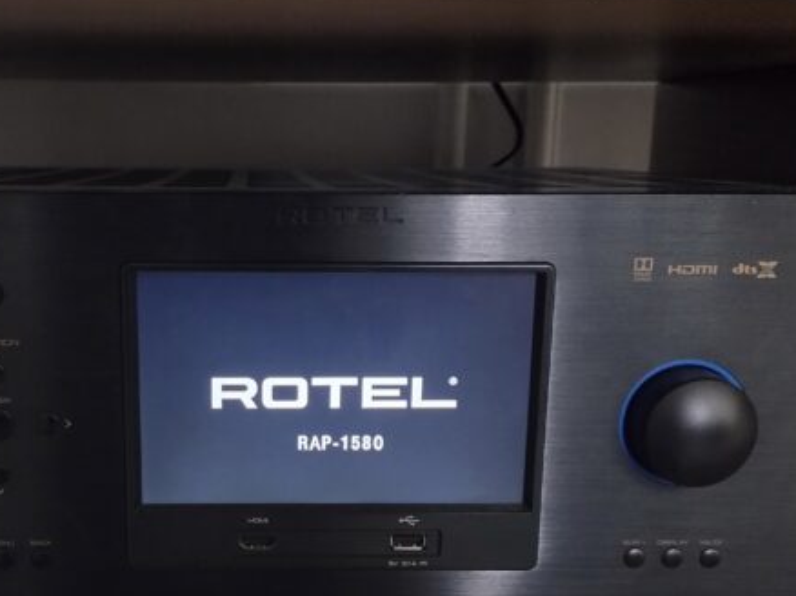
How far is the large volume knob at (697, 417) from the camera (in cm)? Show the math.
Edge pixels: (620, 426), (758, 426)
Real size ≈ 5.3 cm
Size in pixels = 758 - 620 = 138 px
Focal length ≈ 1050 px
Depth = focal length · real size / size in pixels = 1050 · 5.3 / 138 = 40.3 cm
